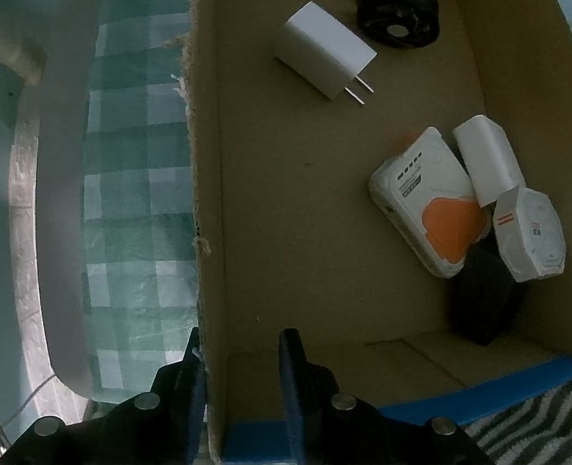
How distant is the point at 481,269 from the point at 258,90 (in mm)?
185

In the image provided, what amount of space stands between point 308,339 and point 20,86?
60.4 cm

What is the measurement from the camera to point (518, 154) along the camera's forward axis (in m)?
0.21

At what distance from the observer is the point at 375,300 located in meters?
0.22

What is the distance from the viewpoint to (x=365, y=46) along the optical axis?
17.0 centimetres

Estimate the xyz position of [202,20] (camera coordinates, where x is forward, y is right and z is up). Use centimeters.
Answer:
(10.5, -2.8, 8.0)

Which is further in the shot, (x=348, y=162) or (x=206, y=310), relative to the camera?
(x=348, y=162)

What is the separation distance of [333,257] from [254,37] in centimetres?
16.0

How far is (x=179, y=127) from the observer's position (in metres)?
0.20

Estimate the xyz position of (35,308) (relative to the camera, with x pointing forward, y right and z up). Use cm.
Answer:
(47.9, -45.3, -13.5)

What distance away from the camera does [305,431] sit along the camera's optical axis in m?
0.07

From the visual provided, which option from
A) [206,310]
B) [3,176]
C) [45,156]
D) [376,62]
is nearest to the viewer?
[206,310]

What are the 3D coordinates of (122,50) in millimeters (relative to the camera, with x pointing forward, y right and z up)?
(192, -109, 131)

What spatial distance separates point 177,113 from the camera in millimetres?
201

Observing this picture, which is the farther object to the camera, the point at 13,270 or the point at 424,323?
the point at 13,270

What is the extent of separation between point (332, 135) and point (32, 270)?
0.56 m

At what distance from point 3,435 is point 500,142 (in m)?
0.46

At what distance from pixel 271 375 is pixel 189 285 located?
78mm

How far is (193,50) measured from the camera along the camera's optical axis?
0.09 meters

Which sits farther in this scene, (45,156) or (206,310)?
(45,156)

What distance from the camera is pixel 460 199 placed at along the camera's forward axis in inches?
7.98

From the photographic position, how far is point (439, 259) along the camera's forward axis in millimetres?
203

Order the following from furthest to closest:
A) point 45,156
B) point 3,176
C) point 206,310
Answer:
point 3,176 → point 45,156 → point 206,310
